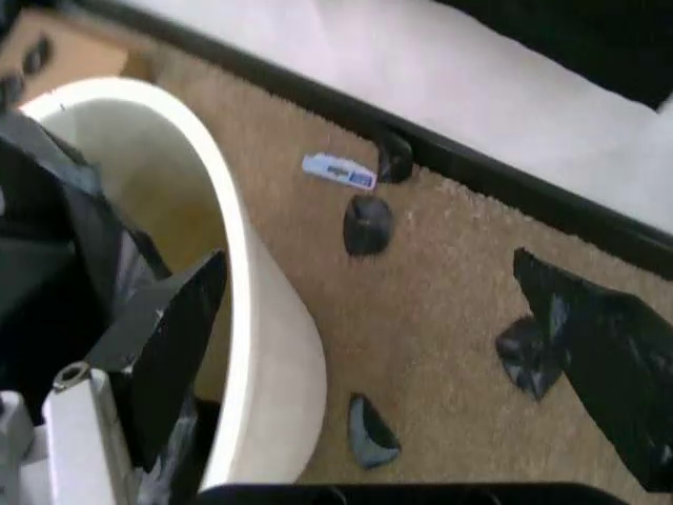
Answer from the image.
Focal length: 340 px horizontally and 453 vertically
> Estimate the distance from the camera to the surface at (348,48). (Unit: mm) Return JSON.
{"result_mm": 380}
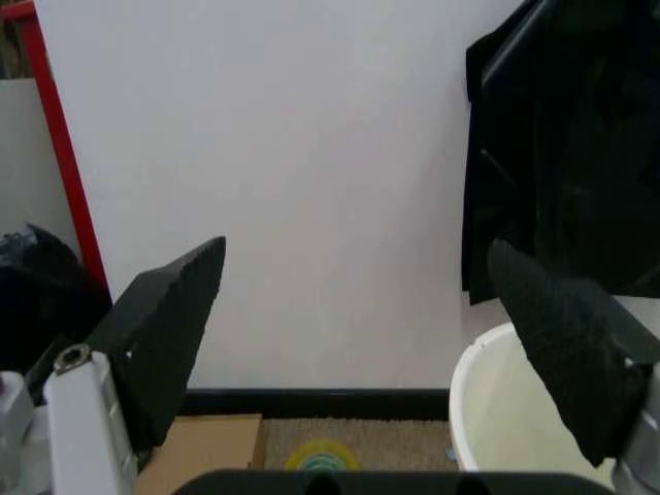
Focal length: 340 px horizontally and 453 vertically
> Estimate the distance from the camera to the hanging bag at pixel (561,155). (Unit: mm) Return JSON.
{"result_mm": 449}
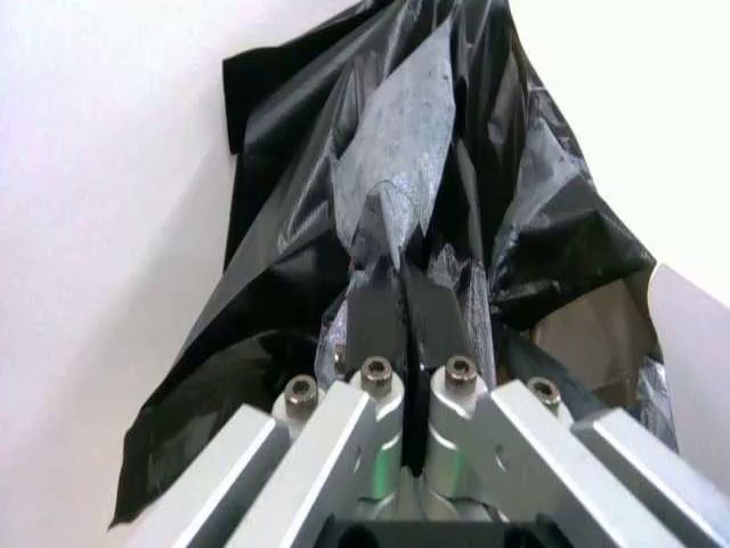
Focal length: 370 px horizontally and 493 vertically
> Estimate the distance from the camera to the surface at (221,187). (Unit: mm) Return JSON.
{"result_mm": 287}
